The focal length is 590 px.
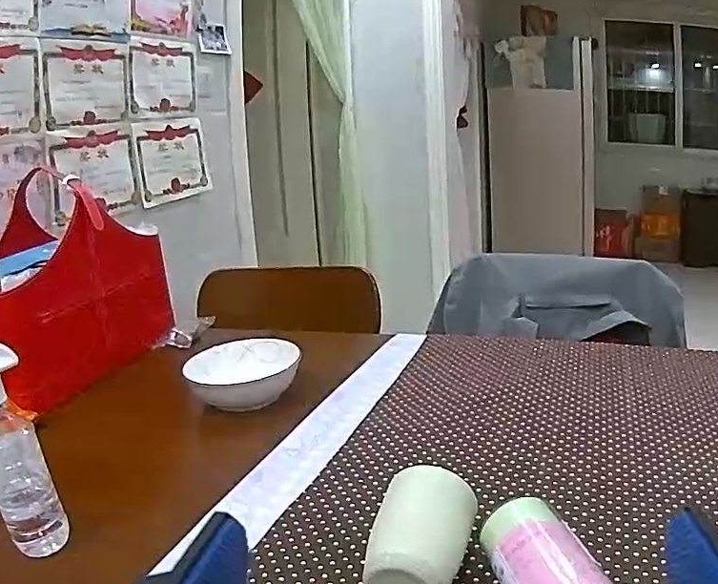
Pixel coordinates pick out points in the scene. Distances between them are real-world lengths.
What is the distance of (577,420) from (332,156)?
2084 mm

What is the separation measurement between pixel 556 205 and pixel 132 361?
11.153 ft

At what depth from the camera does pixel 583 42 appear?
136.83 inches

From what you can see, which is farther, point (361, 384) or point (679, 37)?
point (679, 37)

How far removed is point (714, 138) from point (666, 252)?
3.799 ft

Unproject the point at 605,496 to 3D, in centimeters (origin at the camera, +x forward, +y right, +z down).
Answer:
(50.4, 23.4, 19.5)

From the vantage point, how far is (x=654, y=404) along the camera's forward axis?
2.222 feet

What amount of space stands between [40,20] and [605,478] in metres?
1.25

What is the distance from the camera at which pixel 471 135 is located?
3424 millimetres

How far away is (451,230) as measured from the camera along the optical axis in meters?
2.66

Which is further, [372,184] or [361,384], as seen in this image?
[372,184]

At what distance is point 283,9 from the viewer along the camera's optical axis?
2374 millimetres

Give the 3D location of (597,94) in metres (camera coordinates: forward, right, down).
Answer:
(4.653, 2.015, -1.782)

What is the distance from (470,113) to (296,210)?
1.41 meters

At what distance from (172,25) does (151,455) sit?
1.16 m

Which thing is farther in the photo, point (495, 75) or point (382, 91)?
point (495, 75)

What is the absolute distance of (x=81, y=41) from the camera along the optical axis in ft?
3.58

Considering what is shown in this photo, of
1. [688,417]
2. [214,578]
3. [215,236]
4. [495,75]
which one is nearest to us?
[214,578]

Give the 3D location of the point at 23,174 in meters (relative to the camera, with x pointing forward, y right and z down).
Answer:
(0.993, -0.657, -0.241)

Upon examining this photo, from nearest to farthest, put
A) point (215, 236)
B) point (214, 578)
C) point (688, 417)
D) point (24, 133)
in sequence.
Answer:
point (214, 578)
point (688, 417)
point (24, 133)
point (215, 236)

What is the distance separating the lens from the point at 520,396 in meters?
0.73

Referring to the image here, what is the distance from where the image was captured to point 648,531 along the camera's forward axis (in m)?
0.44

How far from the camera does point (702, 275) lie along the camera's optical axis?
12.993 feet
